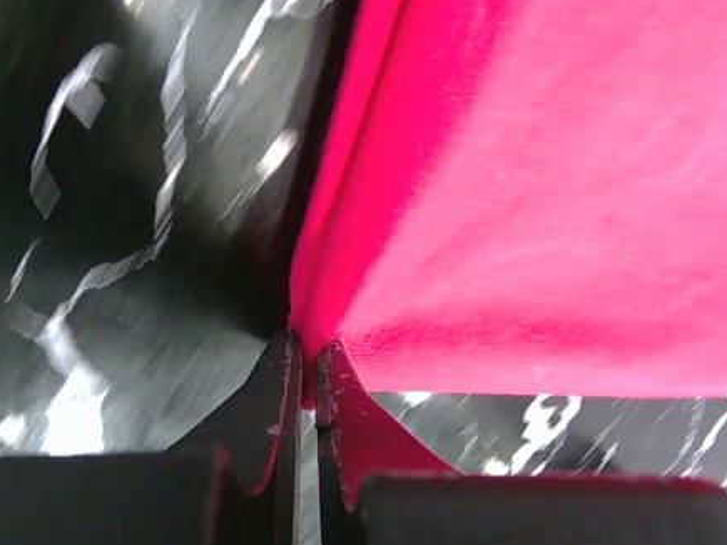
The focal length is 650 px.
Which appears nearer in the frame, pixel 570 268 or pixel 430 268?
pixel 430 268

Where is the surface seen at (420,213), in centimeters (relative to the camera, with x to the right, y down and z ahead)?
(1.2, -1.3, 14.3)

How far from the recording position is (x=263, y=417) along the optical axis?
96 millimetres

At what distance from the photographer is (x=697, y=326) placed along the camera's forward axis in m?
0.214

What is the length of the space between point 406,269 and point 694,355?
0.413ft

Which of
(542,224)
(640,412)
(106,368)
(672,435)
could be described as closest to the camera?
(106,368)

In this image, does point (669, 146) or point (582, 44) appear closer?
point (582, 44)

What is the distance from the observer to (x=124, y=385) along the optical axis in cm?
13.9

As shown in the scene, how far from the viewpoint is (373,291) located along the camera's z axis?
148 millimetres

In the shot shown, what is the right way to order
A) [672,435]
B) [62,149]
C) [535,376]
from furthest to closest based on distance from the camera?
[672,435]
[535,376]
[62,149]

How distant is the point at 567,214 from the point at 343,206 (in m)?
0.061

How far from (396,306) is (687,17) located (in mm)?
92

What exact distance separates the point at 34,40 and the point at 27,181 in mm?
24

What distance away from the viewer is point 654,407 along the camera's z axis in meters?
0.269

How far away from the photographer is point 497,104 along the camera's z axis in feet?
0.459

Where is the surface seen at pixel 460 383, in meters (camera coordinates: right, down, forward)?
(0.026, 0.030, 0.180)

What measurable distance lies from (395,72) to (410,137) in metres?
0.014

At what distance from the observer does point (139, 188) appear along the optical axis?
0.118 metres

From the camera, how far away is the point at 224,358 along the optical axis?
149mm

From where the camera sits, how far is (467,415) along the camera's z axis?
0.683 feet

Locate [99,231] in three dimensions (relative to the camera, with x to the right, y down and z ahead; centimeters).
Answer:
(-4.9, -0.8, 11.8)
